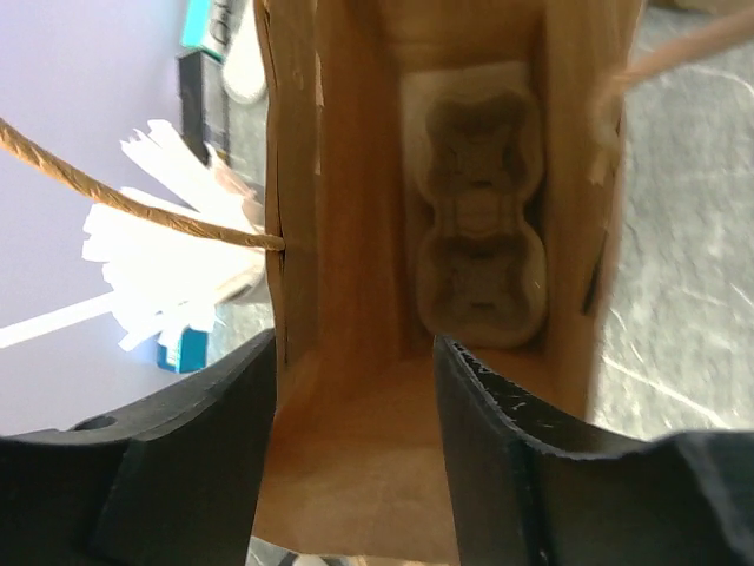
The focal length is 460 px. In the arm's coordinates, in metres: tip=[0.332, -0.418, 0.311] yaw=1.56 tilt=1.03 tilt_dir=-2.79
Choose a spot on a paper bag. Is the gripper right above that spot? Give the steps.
Paper bag: at (509, 224)
Where the gripper would land: (535, 324)
Offset right in the picture ≈ -0.019 m
Offset up in the picture ≈ 0.082 m
Picture right, in the arm's axes = (cos(yaw), sin(yaw)) = (cos(1.56), sin(1.56)) = (0.011, 1.000)
Picture up, in the arm's axes = (-sin(yaw), cos(yaw)) = (-1.000, 0.011)
Move = offset right × picture right + offset up × picture up = -0.019 × (0.011, 1.000) + 0.082 × (-1.000, 0.011) = (-0.082, -0.018) m
Goal = tip + move = (0.332, -0.418) + (-0.082, -0.018) = (0.250, -0.436) m
Distance to move = √((-0.082)² + (-0.018)²) = 0.084 m
Lined up (within 0.02 m)? 0.084 ≥ 0.02, so no
